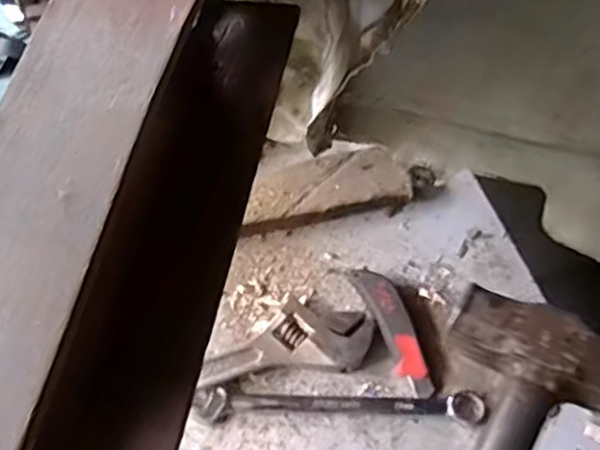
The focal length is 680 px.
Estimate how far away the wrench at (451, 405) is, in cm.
68.2
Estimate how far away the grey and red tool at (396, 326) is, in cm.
72.0
